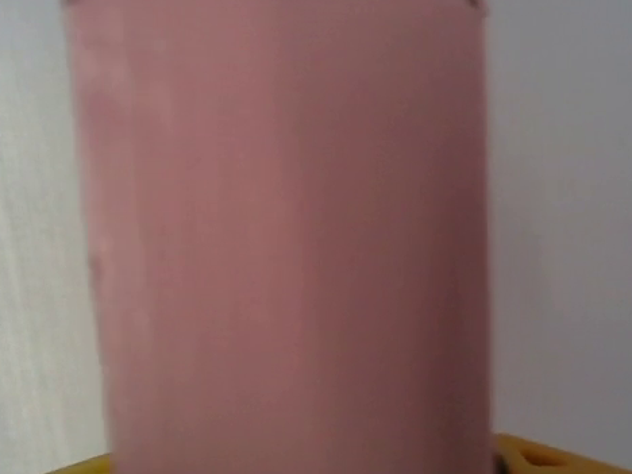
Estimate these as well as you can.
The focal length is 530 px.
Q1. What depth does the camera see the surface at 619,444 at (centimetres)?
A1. 16.7 centimeters

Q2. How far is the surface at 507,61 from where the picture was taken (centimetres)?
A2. 15.4 centimeters

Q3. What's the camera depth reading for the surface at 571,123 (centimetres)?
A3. 15.8 centimeters

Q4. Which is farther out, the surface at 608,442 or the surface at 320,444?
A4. The surface at 608,442

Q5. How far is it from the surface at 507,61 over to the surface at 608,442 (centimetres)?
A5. 12.6 centimeters

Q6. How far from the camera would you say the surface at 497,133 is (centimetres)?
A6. 15.5 centimeters

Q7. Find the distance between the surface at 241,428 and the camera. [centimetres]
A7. 5.9 centimeters

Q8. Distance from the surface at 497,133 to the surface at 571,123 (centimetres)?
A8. 2.4 centimeters

